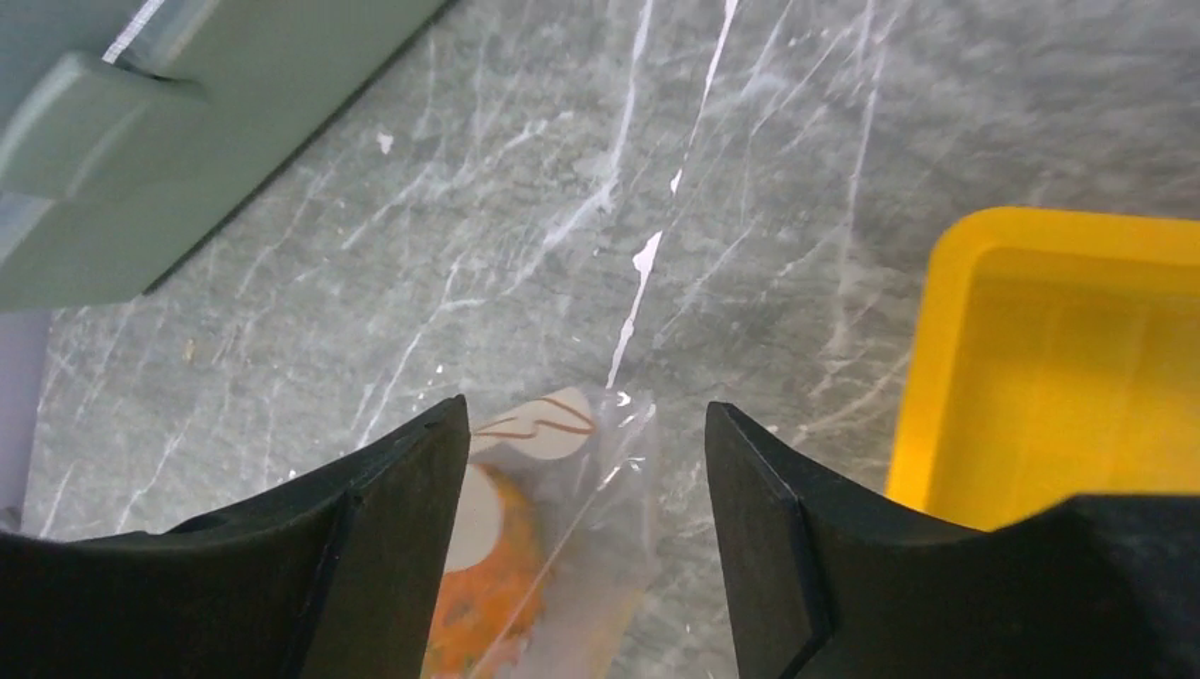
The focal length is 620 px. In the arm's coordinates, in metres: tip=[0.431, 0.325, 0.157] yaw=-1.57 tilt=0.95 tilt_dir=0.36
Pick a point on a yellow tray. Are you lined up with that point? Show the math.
Yellow tray: pixel (1076, 368)
Spot straight below the gripper: (737, 376)
Offset right in the picture ≈ 0.125 m
Offset up in the picture ≈ 0.007 m
Picture right, in the arm's axes = (cos(yaw), sin(yaw)) = (cos(-1.57), sin(-1.57)) = (0.001, -1.000)
Picture up, in the arm's axes = (-sin(yaw), cos(yaw)) = (1.000, 0.001)
Move = offset right × picture right + offset up × picture up = 0.125 × (0.001, -1.000) + 0.007 × (1.000, 0.001) = (0.007, -0.125) m
New position = tip + move = (0.431, 0.325) + (0.007, -0.125) = (0.438, 0.200) m
Distance to move = √(0.007² + (-0.125)²) = 0.125 m
Lined up (within 0.02 m)? 0.125 ≥ 0.02, so no
